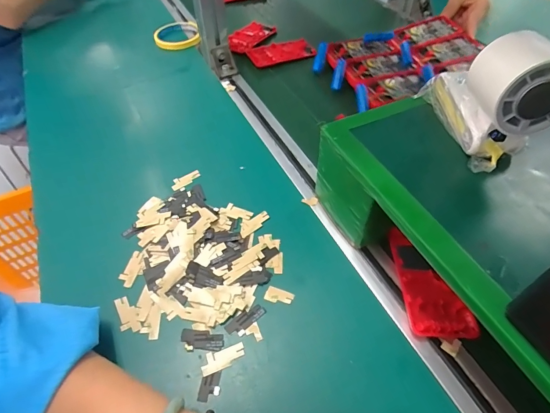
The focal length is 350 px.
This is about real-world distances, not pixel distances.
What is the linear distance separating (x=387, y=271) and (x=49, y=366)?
0.305m

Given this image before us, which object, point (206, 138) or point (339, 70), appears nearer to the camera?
point (339, 70)

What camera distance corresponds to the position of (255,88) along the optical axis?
59.0 centimetres

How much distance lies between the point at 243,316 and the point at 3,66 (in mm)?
873

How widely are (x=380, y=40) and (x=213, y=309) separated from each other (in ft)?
1.767

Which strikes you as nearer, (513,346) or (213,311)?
(513,346)

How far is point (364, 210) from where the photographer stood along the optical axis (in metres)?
0.327

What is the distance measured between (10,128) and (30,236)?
301mm

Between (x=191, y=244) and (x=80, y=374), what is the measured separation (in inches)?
6.08

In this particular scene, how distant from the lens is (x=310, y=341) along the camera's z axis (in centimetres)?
71.2

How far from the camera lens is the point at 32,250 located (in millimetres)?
1024

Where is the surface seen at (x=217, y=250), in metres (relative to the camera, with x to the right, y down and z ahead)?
(-0.062, 0.048, 0.377)

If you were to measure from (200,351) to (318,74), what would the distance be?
467 mm

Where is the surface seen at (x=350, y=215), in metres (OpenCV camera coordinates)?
(0.077, 0.009, 0.357)

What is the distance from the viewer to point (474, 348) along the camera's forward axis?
30.9 centimetres

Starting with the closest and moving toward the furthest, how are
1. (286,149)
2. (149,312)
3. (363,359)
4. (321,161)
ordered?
(149,312)
(321,161)
(286,149)
(363,359)

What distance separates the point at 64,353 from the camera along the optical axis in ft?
0.867

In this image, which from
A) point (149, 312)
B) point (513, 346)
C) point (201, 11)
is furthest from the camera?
point (201, 11)

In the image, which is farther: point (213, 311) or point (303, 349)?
point (303, 349)

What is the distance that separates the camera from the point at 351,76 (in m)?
0.555

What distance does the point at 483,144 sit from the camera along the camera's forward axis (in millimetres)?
297

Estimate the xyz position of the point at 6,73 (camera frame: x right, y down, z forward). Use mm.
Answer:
(-628, -311, 810)

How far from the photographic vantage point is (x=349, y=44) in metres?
0.608
